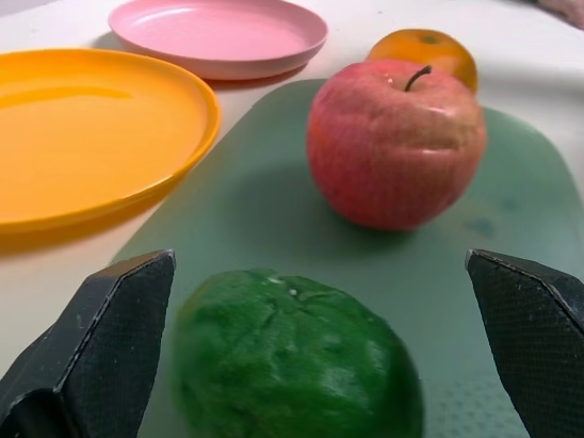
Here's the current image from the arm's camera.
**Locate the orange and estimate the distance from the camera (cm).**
422,51, 26.1 centimetres

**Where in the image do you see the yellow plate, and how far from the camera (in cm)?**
59,130, 26.6 centimetres

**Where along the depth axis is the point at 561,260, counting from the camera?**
20.7 centimetres.

